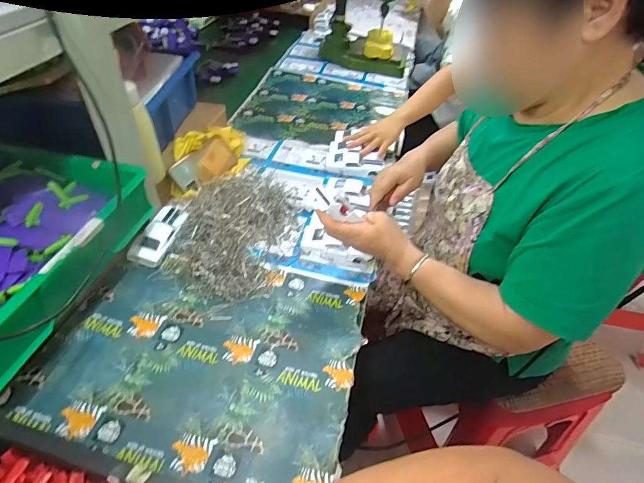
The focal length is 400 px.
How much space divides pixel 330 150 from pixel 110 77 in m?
0.496

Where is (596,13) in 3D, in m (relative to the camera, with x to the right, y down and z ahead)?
(0.280, -0.232, 0.402)

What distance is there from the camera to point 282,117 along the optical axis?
107.8 centimetres

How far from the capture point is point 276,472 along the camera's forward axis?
44.9 cm

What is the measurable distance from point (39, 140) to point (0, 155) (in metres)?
0.158

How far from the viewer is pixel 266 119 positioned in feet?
3.489

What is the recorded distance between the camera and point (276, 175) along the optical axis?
85.7 centimetres

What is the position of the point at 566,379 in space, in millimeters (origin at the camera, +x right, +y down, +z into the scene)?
(503, 285, 813)

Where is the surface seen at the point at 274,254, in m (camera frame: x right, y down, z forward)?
(-0.084, 0.024, 0.700)

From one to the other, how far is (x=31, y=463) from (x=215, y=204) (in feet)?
1.413

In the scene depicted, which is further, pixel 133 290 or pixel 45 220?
pixel 133 290

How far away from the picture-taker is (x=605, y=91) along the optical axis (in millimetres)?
459

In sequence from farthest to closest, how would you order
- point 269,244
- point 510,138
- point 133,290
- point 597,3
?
point 269,244, point 133,290, point 510,138, point 597,3

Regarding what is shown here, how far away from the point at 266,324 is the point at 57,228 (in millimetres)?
331

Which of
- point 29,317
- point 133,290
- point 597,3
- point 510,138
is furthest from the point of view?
point 133,290

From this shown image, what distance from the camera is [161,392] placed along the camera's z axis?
51.1 centimetres

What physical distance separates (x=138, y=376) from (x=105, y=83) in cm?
39.6

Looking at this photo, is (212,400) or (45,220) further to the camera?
(45,220)

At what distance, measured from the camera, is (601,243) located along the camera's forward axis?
44.4cm

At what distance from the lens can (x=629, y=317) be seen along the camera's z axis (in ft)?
4.349

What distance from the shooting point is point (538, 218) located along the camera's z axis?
19.11 inches

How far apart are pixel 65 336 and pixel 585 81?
73.3 cm

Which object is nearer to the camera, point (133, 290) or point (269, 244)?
point (133, 290)
